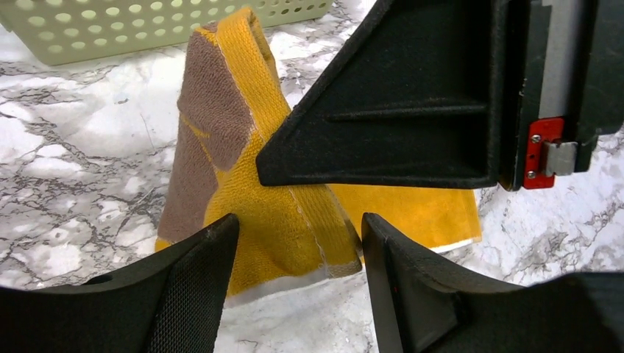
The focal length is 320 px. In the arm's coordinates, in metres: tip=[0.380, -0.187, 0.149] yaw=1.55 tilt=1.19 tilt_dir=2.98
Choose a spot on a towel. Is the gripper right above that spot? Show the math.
Towel: pixel (299, 245)
Going straight down, the gripper lands at: (299, 220)
Gap right in the picture ≈ -0.005 m
Gap up in the picture ≈ -0.014 m
Picture right, in the arm's axes = (cos(yaw), sin(yaw)) = (cos(1.55), sin(1.55)) = (0.021, 1.000)
Picture up, in the arm's axes = (-sin(yaw), cos(yaw)) = (-1.000, 0.021)
Move = gap right × picture right + gap up × picture up = -0.005 × (0.021, 1.000) + (-0.014) × (-1.000, 0.021) = (0.014, -0.005) m
New position = tip + move = (0.380, -0.187) + (0.014, -0.005) = (0.394, -0.192) m
Distance to move = √(0.014² + (-0.005)²) = 0.015 m
Lined up (within 0.02 m)? 0.015 < 0.02, so yes
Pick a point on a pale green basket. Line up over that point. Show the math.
Pale green basket: pixel (72, 31)
Going straight down, the gripper lands at: (299, 220)
Gap right in the picture ≈ -0.141 m
Gap up in the picture ≈ 0.140 m
Picture right, in the arm's axes = (cos(yaw), sin(yaw)) = (cos(1.55), sin(1.55)) = (0.021, 1.000)
Picture up, in the arm's axes = (-sin(yaw), cos(yaw)) = (-1.000, 0.021)
Move = gap right × picture right + gap up × picture up = -0.141 × (0.021, 1.000) + 0.140 × (-1.000, 0.021) = (-0.143, -0.138) m
New position = tip + move = (0.380, -0.187) + (-0.143, -0.138) = (0.237, -0.325) m
Distance to move = √((-0.143)² + (-0.138)²) = 0.199 m
Lined up before the move (within 0.02 m)? 0.199 ≥ 0.02, so no
